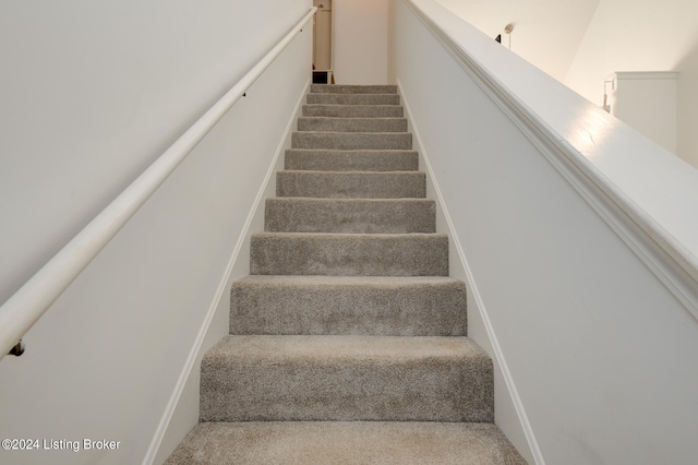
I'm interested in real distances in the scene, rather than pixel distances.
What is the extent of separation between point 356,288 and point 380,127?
69.2 inches

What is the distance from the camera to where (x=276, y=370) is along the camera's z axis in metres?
1.19

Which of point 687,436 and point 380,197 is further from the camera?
point 380,197

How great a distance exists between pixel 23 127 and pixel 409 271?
1.35 metres

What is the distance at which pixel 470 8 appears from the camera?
4461 mm

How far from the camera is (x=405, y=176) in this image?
220cm

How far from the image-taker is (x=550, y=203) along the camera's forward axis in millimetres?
873

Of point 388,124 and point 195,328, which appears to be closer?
point 195,328

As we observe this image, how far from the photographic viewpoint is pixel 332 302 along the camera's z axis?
1440 mm

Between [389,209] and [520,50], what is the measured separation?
397 centimetres

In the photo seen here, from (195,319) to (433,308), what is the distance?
77 cm

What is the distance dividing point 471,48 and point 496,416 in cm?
114

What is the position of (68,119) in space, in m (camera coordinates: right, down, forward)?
(-0.46, -0.18, 0.68)

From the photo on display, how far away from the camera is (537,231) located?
93cm

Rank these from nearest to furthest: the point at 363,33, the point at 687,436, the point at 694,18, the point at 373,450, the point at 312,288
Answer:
the point at 687,436
the point at 373,450
the point at 312,288
the point at 694,18
the point at 363,33

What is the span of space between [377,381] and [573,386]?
54cm

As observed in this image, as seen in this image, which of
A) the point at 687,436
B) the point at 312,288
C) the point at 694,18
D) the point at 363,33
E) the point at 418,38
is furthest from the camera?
the point at 363,33

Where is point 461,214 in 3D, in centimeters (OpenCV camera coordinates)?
(42, -7, 155)

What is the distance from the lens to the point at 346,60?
523cm

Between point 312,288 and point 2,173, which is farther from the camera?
point 312,288

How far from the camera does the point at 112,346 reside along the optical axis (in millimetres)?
818

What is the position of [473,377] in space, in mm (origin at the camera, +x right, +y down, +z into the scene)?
(356, 412, 1184)

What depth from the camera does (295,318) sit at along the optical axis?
4.71 feet
